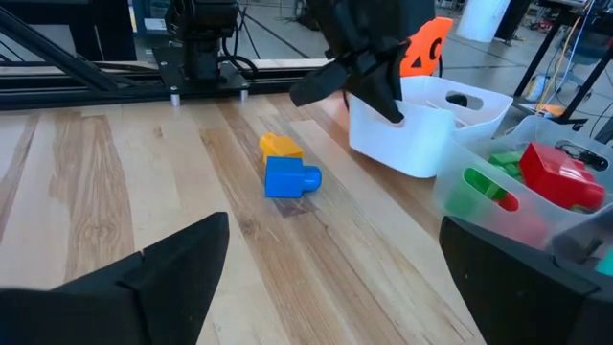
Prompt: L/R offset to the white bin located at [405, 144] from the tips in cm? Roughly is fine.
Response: 10 to the right

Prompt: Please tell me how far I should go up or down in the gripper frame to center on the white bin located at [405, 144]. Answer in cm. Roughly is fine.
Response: 4 down

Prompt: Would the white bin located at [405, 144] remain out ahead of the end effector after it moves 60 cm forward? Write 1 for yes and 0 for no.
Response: 0

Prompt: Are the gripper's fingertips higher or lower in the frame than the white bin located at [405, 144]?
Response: lower

